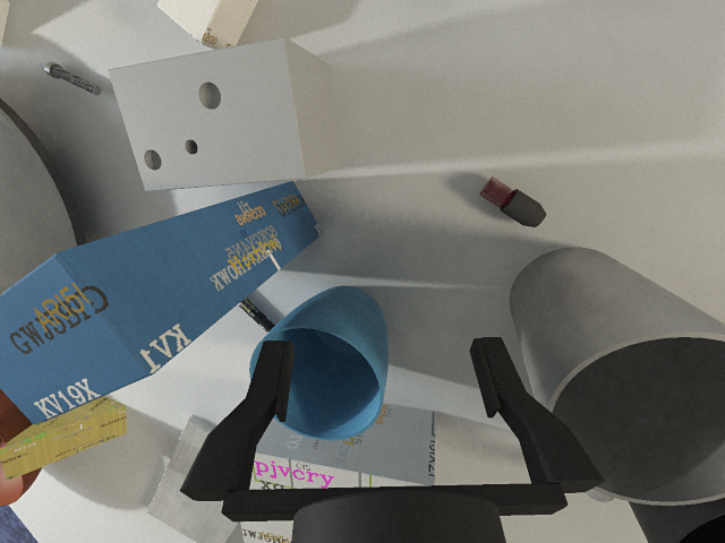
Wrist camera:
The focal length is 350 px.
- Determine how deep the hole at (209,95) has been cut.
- 0.004 m
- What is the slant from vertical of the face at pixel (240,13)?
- 0 deg
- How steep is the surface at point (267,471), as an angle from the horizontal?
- 0 deg
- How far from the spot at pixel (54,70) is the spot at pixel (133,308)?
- 0.235 m
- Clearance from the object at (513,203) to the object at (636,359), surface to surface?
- 0.021 m
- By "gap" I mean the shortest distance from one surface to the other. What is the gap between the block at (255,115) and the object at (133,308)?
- 0.006 m
